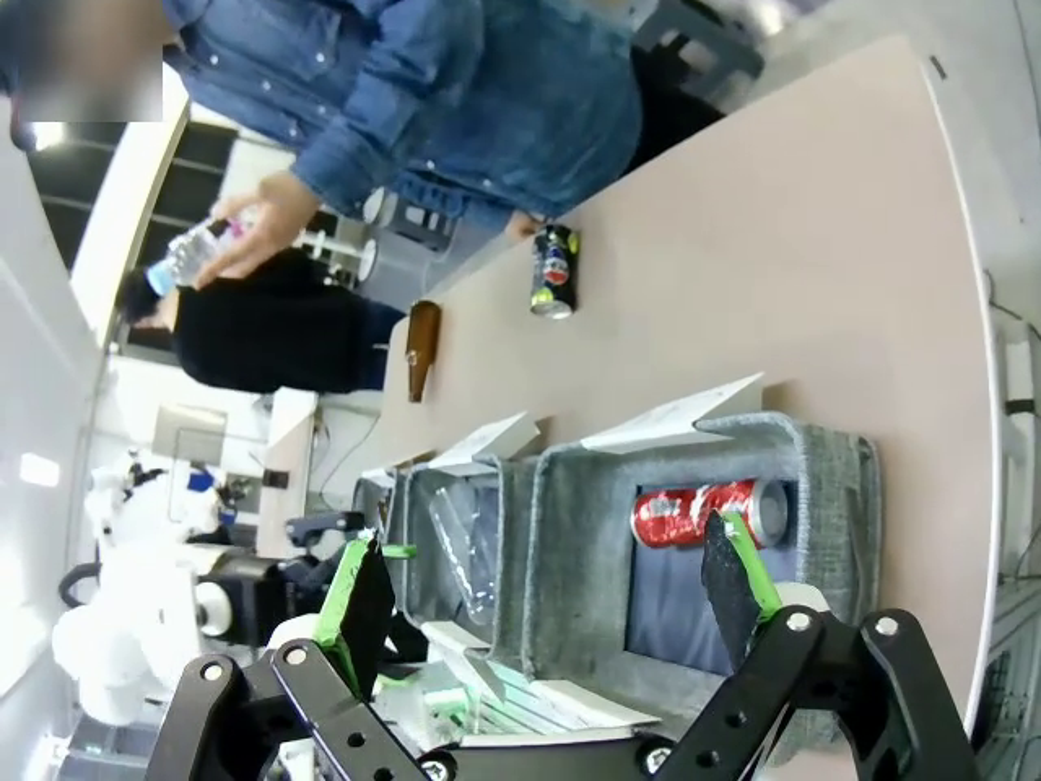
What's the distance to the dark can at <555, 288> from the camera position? I'd estimate 700 mm.
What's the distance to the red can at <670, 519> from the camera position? I'd estimate 457 mm.
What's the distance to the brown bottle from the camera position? I'd estimate 1086 mm.
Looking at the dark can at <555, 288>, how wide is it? Close to 52 mm.
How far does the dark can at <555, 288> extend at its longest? Around 116 mm long.
